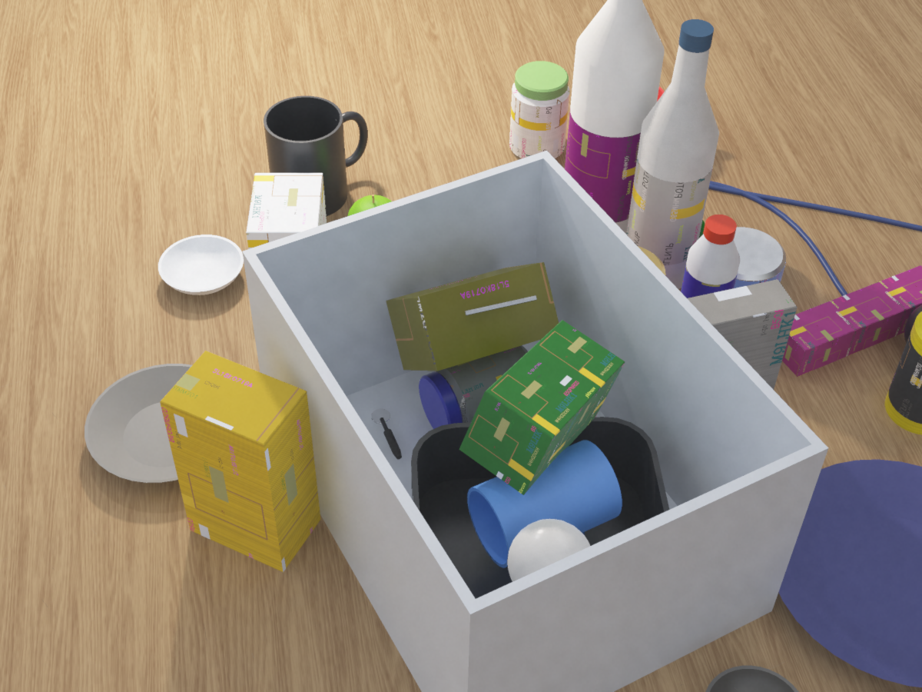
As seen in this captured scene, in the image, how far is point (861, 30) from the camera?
173.2 cm

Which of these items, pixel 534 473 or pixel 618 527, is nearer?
pixel 534 473

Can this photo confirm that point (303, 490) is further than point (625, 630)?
Yes

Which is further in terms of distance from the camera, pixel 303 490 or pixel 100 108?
pixel 100 108

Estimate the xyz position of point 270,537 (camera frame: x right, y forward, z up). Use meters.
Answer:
(-0.162, 1.085, -0.162)

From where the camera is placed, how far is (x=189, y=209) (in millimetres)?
1454

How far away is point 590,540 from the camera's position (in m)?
1.138

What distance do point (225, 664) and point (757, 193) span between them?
0.813 meters

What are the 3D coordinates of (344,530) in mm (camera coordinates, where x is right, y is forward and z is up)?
(-100, 1093, -158)

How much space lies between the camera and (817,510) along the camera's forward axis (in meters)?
1.156

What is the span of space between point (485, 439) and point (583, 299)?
22.3 cm

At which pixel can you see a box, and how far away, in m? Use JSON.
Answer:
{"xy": [852, 322], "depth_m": 1.286}

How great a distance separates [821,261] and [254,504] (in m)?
0.697

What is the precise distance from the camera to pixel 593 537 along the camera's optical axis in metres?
1.140

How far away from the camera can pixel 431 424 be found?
1223mm

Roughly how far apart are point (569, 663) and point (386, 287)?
396mm

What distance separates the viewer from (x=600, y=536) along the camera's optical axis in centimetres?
114.1

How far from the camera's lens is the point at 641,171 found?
1281mm

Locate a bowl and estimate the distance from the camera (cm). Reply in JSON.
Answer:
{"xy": [200, 264], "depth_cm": 138.4}
